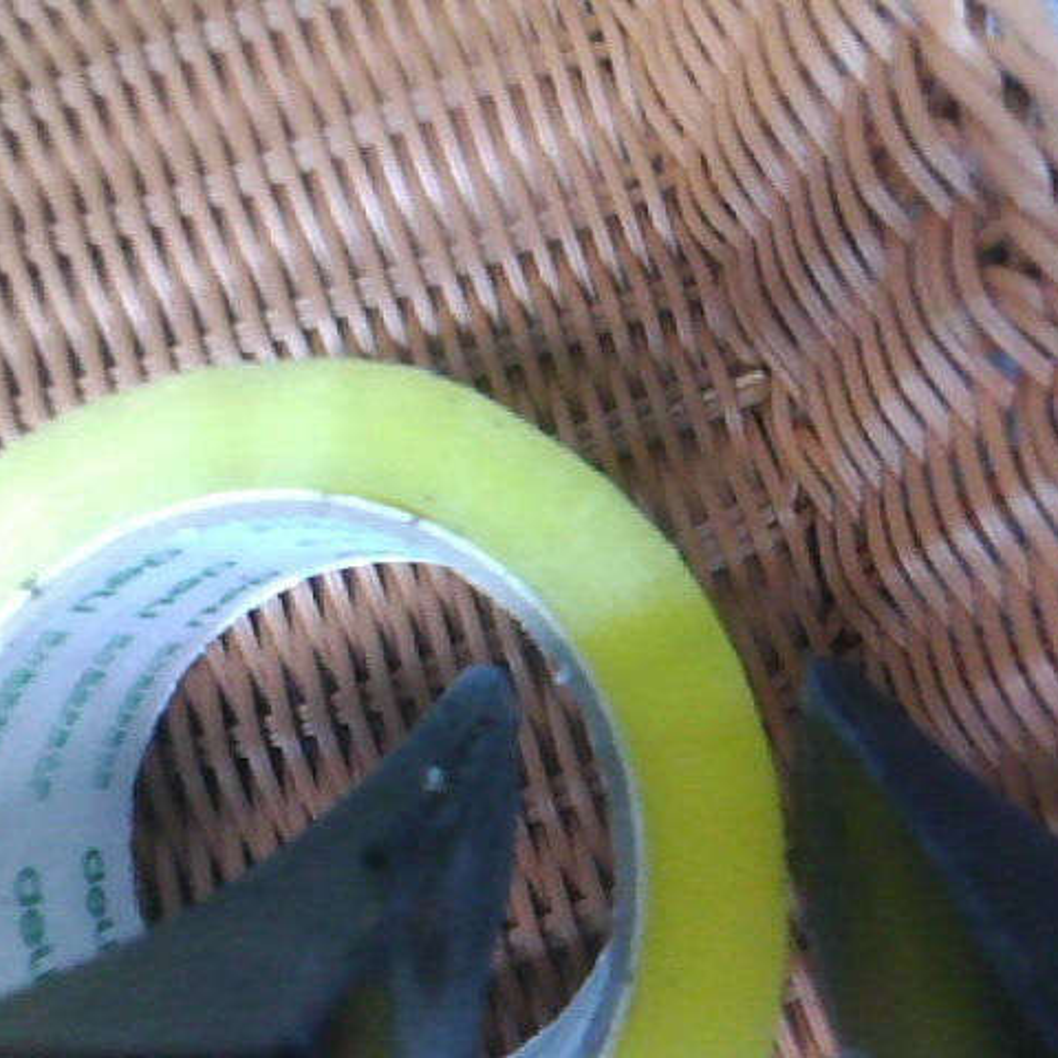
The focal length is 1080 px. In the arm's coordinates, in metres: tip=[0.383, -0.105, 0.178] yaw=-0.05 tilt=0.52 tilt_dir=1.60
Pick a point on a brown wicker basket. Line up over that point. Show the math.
Brown wicker basket: pixel (816, 263)
Going straight down, the gripper lands at: (645, 794)
Offset right in the picture ≈ 0.022 m
Offset up in the picture ≈ 0.072 m
Picture right, in the arm's axes = (cos(yaw), sin(yaw)) = (cos(-0.05), sin(-0.05)) = (0.999, -0.050)
Picture up, in the arm's axes = (-sin(yaw), cos(yaw)) = (0.050, 0.999)
Move = offset right · picture right + offset up · picture up = 0.022 · (0.999, -0.050) + 0.072 · (0.050, 0.999) = (0.026, 0.071) m
Goal = tip + move = (0.383, -0.105) + (0.026, 0.071) = (0.409, -0.034) m
Distance to move = √(0.026² + 0.071²) = 0.076 m
Lined up before the move (within 0.02 m)? 0.076 ≥ 0.02, so no
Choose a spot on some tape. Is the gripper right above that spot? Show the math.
Tape: pixel (131, 527)
Going straight down, the gripper lands at: (645, 794)
Offset right in the picture ≈ -0.055 m
Offset up in the picture ≈ 0.026 m
Picture right, in the arm's axes = (cos(yaw), sin(yaw)) = (cos(-0.05), sin(-0.05)) = (0.999, -0.050)
Picture up, in the arm's axes = (-sin(yaw), cos(yaw)) = (0.050, 0.999)
Move = offset right · picture right + offset up · picture up = -0.055 · (0.999, -0.050) + 0.026 · (0.050, 0.999) = (-0.054, 0.029) m
Goal = tip + move = (0.383, -0.105) + (-0.054, 0.029) = (0.329, -0.076) m
Distance to move = √((-0.054)² + 0.029²) = 0.061 m
Lined up (within 0.02 m)? 0.061 ≥ 0.02, so no
